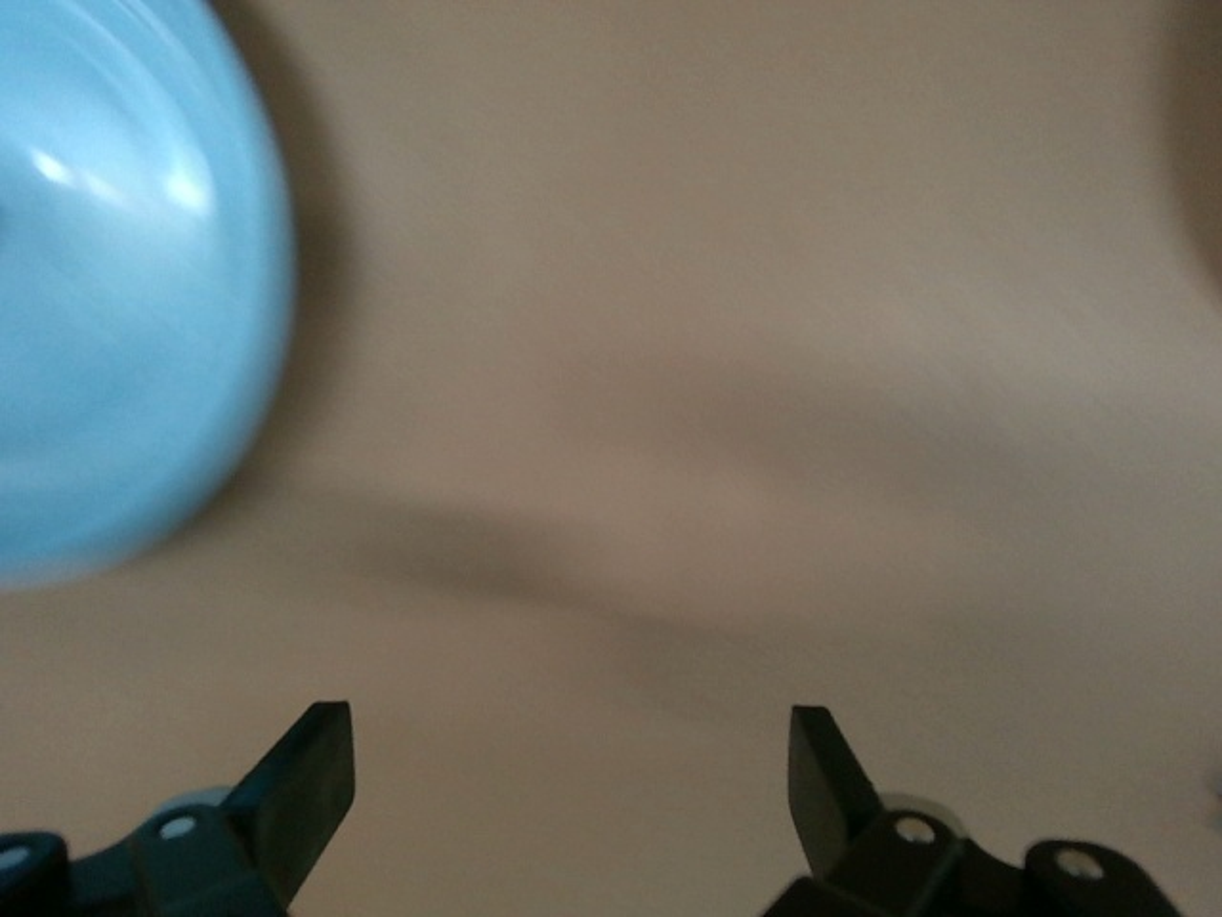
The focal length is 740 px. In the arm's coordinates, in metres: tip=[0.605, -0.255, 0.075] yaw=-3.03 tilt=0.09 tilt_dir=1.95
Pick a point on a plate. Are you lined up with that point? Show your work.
Plate: pixel (117, 287)
Going straight down, the gripper lands at: (579, 612)
Gap right in the picture ≈ -0.131 m
Gap up in the picture ≈ 0.106 m
Picture right, in the arm's axes = (cos(yaw), sin(yaw)) = (cos(-3.03), sin(-3.03)) = (-0.994, -0.111)
Picture up, in the arm's axes = (-sin(yaw), cos(yaw)) = (0.111, -0.994)
Move = gap right × picture right + gap up × picture up = -0.131 × (-0.994, -0.111) + 0.106 × (0.111, -0.994) = (0.142, -0.091) m
Goal = tip + move = (0.605, -0.255) + (0.142, -0.091) = (0.747, -0.346) m
Distance to move = √(0.142² + (-0.091)²) = 0.169 m
Lined up (within 0.02 m)? 0.169 ≥ 0.02, so no
